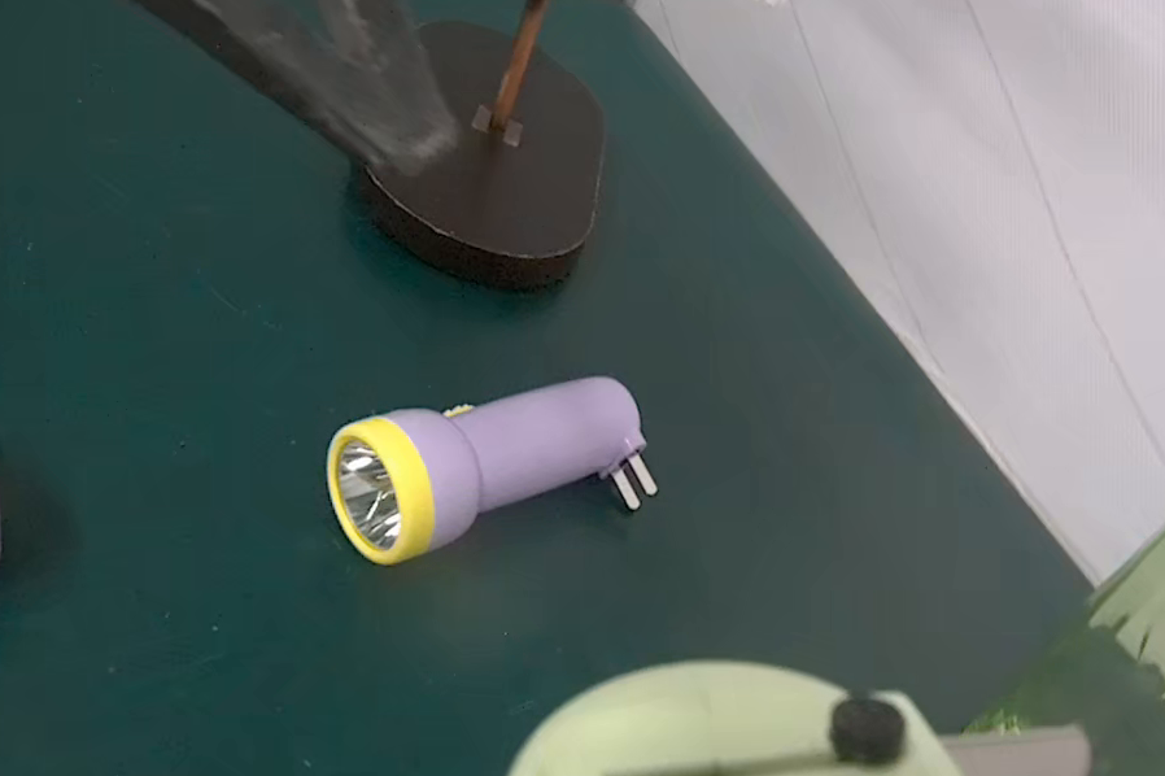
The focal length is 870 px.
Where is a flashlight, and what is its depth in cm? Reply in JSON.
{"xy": [422, 467], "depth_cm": 28.4}
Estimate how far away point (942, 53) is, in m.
0.55
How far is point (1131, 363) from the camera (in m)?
0.49
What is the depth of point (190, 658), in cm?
26.2
